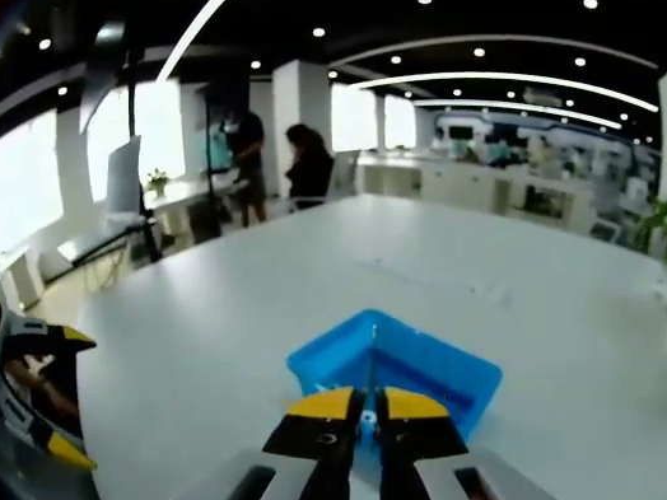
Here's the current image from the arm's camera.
the surface at [479, 313] distance from lens = 1.1 ft.
viewer distance to the surface at [349, 45] = 9.7 ft.
3D dist the surface at [357, 56] to the surface at [331, 222] = 12.0 ft.
